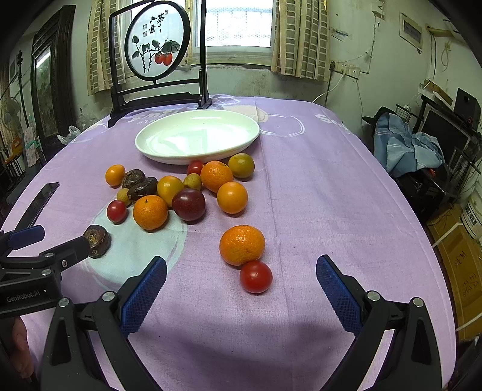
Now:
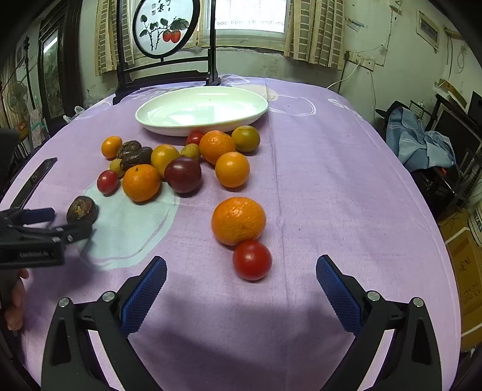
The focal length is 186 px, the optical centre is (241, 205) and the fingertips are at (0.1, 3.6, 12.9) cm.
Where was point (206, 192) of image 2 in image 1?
[210, 219]
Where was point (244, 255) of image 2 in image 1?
[249, 273]
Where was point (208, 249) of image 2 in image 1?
[218, 270]
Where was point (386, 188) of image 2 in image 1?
[373, 202]
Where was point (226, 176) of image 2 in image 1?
[228, 204]
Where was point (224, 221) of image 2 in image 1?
[231, 247]
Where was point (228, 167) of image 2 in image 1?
[228, 196]
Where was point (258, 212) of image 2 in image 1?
[259, 238]
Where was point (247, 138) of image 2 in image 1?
[243, 166]
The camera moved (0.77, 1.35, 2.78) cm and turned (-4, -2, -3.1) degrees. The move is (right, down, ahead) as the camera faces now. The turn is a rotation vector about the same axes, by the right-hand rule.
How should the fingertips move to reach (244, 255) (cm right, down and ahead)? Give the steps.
Same point in image 1: (249, 273)
Lens distortion: small
With the camera's turn undone = (249, 273) rotated by (4, 2, 3.1) degrees = (252, 259)
Disparity in x = 252 - 244 = 8 px, too small to triangulate
Depth ≈ 12.5 cm
Right of the camera = (x - centre x) × depth / focal length = (244 - 241) × 12.5 / 186 = 0.2 cm
Down from the camera = (y - centre y) × depth / focal length = (255 - 205) × 12.5 / 186 = 3.4 cm
From the fingertips = (right, down, depth) - fingertips = (0.2, 3.4, 12.5) - (0.1, 3.6, 12.9) = (0.1, -0.2, -0.4) cm
Would closing now pinch that exact spot? yes
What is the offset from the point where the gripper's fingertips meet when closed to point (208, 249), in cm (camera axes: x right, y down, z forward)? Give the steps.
Same point in image 1: (218, 270)
Lens distortion: too large to triangulate
Depth ≈ 15.2 cm
Right of the camera ≈ -2.8 cm
Down from the camera ≈ 3.8 cm
From the fingertips = (right, down, depth) - fingertips = (-2.8, 3.8, 15.2) - (0.1, 3.6, 12.9) = (-2.9, 0.2, 2.3) cm
Would closing now pinch that exact spot? no
